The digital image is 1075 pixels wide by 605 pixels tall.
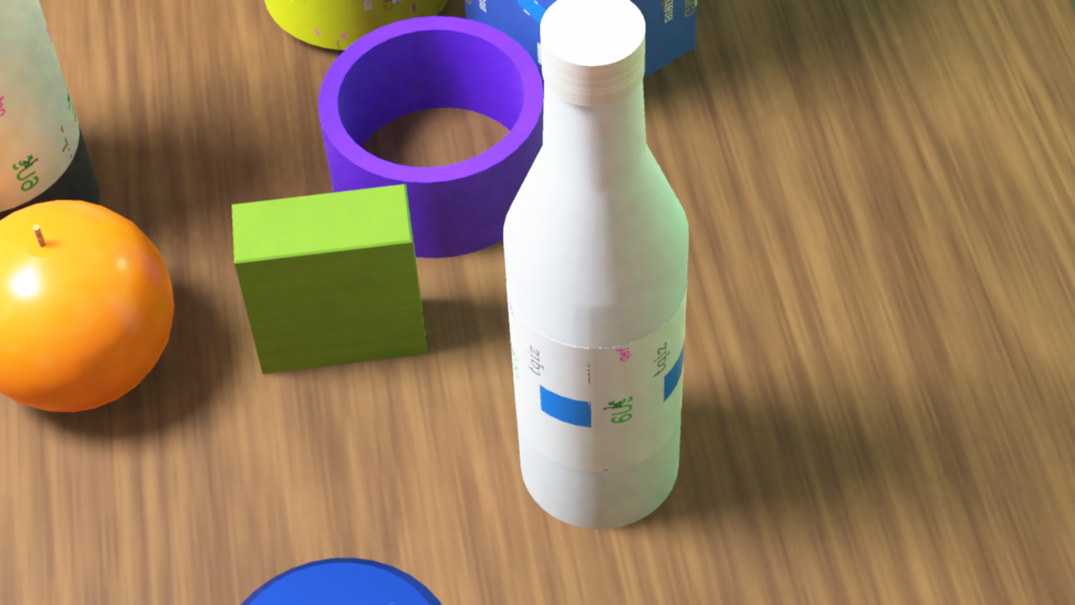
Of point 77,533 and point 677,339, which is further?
point 77,533

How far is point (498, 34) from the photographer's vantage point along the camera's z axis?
81.9 cm

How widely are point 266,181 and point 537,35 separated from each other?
131 millimetres

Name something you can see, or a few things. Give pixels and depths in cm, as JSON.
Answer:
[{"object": "box", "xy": [329, 278], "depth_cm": 73.4}, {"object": "bottle", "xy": [597, 282], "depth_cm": 61.6}]

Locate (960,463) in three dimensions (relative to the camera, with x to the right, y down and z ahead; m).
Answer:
(0.159, 0.061, 0.743)

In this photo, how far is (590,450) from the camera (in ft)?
2.256

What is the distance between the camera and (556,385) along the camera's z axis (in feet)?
2.171

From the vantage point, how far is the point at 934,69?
864mm

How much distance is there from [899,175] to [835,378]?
0.358 ft

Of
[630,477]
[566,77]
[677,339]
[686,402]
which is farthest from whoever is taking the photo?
[686,402]

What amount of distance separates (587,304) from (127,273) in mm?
200

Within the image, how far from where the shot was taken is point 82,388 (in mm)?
731

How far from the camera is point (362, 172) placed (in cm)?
78.0

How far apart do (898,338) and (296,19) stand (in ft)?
0.983

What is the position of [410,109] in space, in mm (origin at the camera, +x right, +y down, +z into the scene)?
(-55, -84, 857)

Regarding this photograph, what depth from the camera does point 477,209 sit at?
79.2 centimetres

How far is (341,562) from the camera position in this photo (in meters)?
0.600

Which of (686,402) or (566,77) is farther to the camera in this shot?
(686,402)
